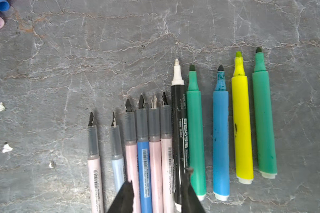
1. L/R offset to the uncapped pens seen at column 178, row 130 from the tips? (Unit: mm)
25 mm right, more or less.
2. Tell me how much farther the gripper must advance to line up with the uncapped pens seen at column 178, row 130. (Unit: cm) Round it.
Something like 8 cm.
